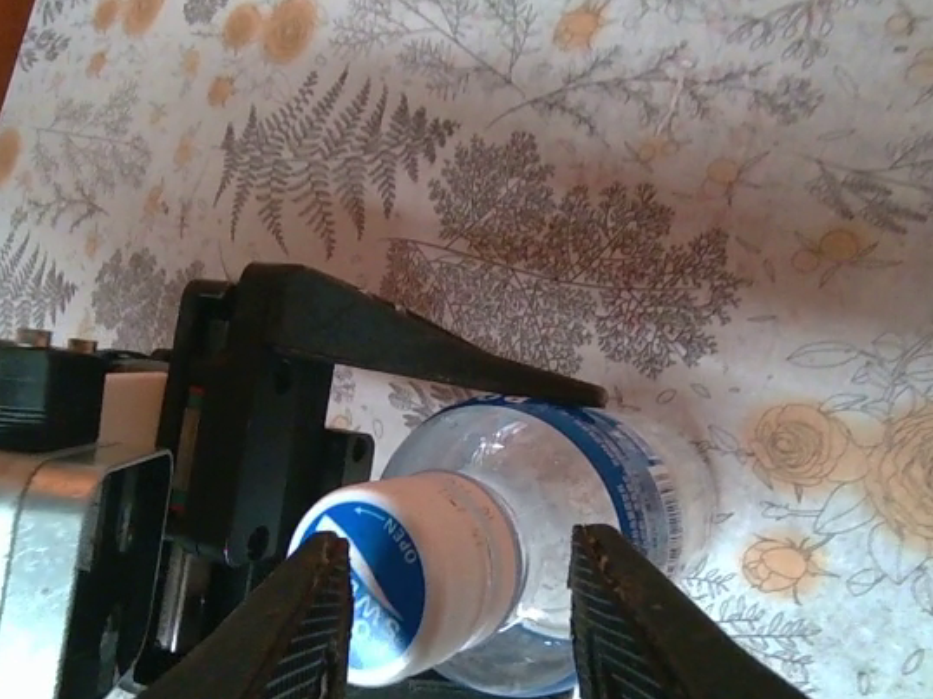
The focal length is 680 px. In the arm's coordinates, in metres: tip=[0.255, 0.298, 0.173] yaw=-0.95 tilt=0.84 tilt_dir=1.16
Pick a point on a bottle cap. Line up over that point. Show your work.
Bottle cap: pixel (434, 554)
Where the gripper would land: (493, 555)
Gap right in the picture ~ -0.005 m
Gap up in the picture ~ 0.001 m
Picture right, in the arm's axes = (cos(yaw), sin(yaw)) = (cos(-0.95), sin(-0.95)) = (0.582, -0.813)
Picture up, in the arm's axes = (-sin(yaw), cos(yaw)) = (0.813, 0.582)
Move = gap right * picture right + gap up * picture up = -0.005 * (0.582, -0.813) + 0.001 * (0.813, 0.582) = (-0.002, 0.005) m
Target = tip + move = (0.255, 0.298) + (-0.002, 0.005) = (0.253, 0.303) m
Distance to move = sqrt((-0.002)**2 + 0.005**2) = 0.005 m
Lined up before the move (within 0.02 m)? 0.005 < 0.02, so yes
